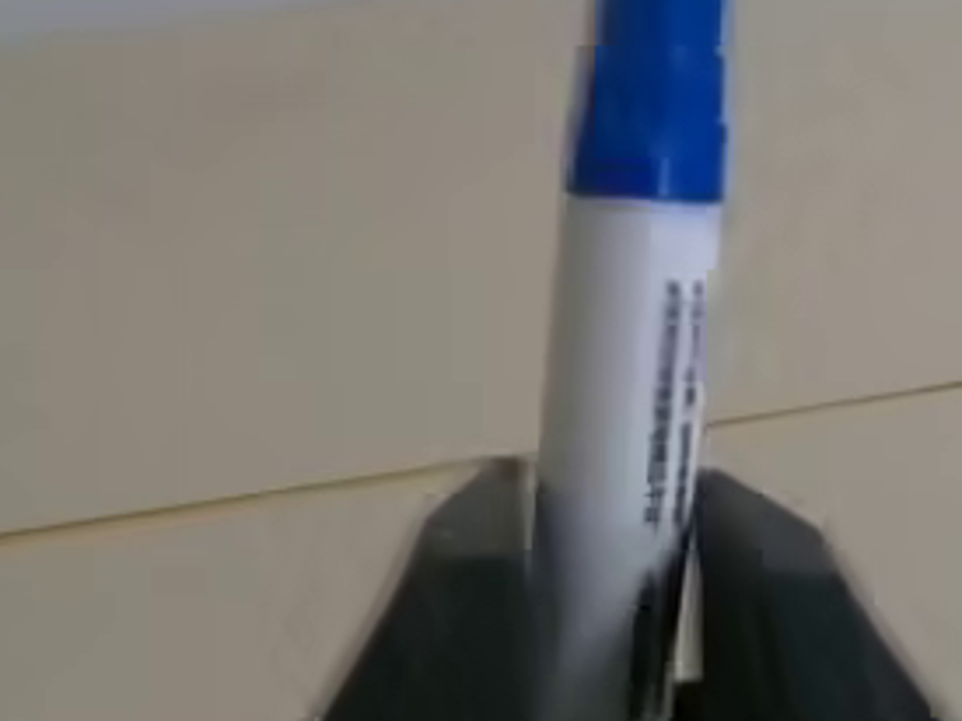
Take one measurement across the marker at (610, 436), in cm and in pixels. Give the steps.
True size ≈ 1.3 cm
Edges: (545, 430), (698, 445)
Apparent size = √((698 − 545)² + (445 − 430)²) = 154 px
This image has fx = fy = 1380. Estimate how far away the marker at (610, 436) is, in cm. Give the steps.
Depth = focal length × true size / apparent size = 1380 × 1.3 / 154 = 11.6 cm
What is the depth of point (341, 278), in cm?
52.4
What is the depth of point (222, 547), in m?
0.40
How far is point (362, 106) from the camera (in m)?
0.68
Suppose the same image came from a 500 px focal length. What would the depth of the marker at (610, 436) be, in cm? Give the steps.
Depth = focal length × true size / apparent size = 500 × 1.3 / 154 = 4.2 cm
